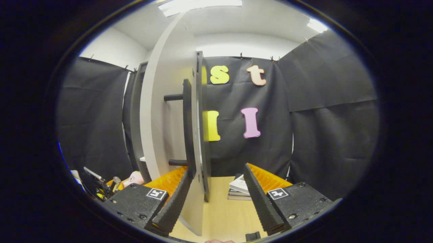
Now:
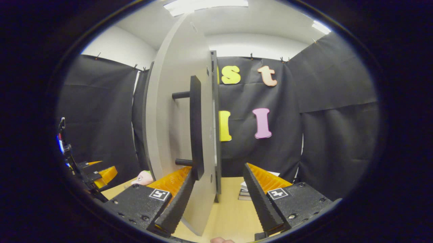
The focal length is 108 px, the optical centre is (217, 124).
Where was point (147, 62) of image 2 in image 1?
[138, 63]
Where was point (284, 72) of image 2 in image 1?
[274, 71]
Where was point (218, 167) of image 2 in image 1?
[204, 166]
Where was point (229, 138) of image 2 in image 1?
[218, 138]
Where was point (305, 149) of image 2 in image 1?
[295, 148]
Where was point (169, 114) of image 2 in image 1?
moved
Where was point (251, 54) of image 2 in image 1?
[240, 54]
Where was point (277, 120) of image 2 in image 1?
[266, 120]
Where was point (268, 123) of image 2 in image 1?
[257, 122]
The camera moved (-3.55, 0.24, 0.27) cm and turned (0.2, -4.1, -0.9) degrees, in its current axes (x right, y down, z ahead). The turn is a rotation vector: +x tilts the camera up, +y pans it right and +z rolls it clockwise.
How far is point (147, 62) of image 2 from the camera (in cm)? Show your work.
Match in image 1: (138, 63)
Lens distortion: too large to triangulate
Estimated depth: about 113.8 cm
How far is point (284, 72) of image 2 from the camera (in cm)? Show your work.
Match in image 1: (274, 71)
Lens distortion: too large to triangulate
Estimated depth: about 88.3 cm
